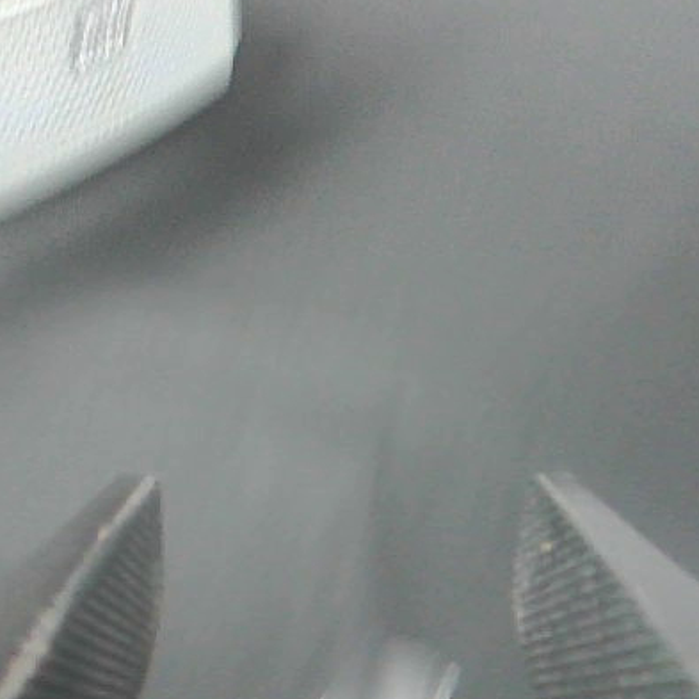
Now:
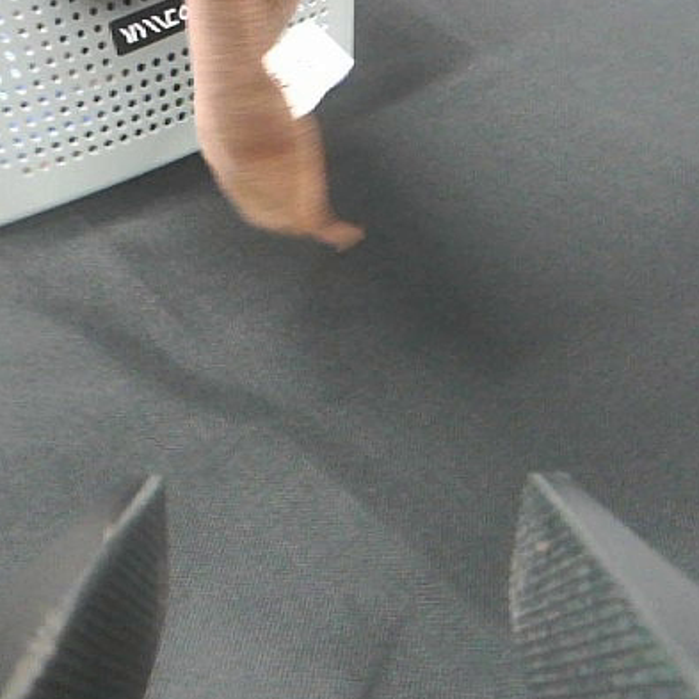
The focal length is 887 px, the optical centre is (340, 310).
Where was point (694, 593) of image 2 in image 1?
on the gripper
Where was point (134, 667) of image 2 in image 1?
on the gripper
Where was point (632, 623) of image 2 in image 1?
on the gripper
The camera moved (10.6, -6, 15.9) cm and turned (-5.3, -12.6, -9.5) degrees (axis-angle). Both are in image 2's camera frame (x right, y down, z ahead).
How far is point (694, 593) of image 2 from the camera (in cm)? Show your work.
Match in image 1: it moves with the camera, so can't triangulate
Depth by eye ≈ 8.6 cm
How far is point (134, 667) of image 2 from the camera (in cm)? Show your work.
Match in image 1: it moves with the camera, so can't triangulate
Depth by eye ≈ 10.2 cm
